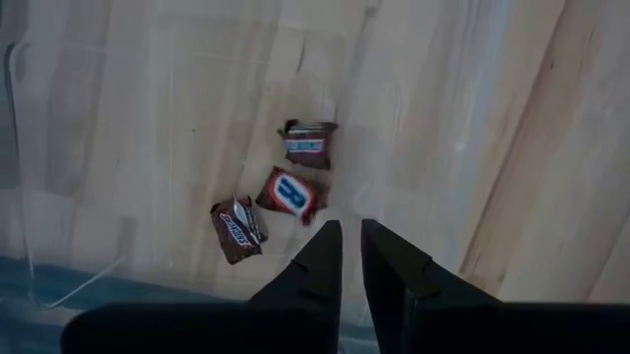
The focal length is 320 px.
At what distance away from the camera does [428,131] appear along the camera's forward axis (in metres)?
0.26

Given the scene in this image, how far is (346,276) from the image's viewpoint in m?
0.28

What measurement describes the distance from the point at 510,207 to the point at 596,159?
84 mm

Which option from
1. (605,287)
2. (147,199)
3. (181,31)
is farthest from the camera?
(605,287)

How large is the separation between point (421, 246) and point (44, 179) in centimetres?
30.8

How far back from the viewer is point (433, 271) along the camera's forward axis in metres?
0.07

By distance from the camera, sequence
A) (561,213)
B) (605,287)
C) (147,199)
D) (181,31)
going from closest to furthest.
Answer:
(181,31), (147,199), (561,213), (605,287)

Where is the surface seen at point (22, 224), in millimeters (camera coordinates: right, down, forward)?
(-231, 35, 247)

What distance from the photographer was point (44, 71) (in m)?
0.22

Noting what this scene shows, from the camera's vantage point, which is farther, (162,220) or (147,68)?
(162,220)

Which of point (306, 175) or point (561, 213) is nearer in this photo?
point (306, 175)

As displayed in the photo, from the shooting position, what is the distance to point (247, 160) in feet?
0.82

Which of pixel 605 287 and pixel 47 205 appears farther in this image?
pixel 605 287

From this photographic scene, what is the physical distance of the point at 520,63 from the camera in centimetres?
25.0

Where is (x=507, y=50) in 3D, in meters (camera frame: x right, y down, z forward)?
(0.149, -0.101, 0.247)

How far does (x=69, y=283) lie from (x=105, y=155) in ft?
0.37

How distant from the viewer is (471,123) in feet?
0.84

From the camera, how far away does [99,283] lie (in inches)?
10.31

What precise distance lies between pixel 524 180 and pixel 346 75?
17.9 cm

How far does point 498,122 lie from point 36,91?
35.2 centimetres

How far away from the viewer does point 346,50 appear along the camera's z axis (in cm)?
23.7

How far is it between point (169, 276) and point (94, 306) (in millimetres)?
66

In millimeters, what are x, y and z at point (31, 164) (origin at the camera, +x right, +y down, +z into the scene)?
(-215, -11, 238)
